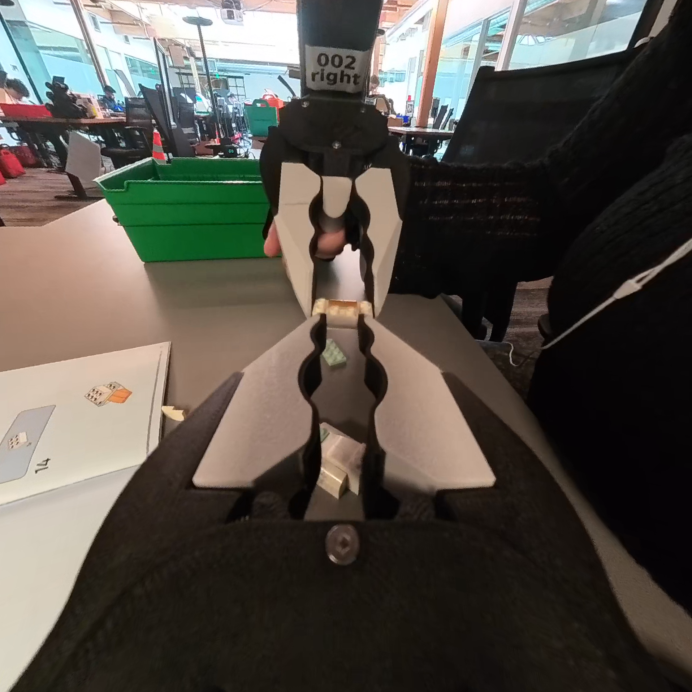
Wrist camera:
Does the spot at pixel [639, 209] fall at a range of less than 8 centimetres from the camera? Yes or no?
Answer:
no
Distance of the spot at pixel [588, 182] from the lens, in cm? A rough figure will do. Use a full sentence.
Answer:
The range from the camera to the spot at pixel [588, 182] is 26 centimetres.
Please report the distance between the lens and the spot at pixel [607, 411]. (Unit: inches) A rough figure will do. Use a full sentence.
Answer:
From the viewpoint of this photo, the spot at pixel [607, 411] is 7 inches away.
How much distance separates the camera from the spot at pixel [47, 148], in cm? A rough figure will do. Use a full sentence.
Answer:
In this image, the depth of the spot at pixel [47, 148] is roughly 412 centimetres.
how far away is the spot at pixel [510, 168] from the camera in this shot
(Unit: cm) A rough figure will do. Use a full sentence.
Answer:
The spot at pixel [510, 168] has a depth from the camera of 30 centimetres.
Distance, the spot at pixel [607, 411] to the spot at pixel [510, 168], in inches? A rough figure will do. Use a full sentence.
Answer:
The Euclidean distance from the spot at pixel [607, 411] to the spot at pixel [510, 168] measures 10 inches.
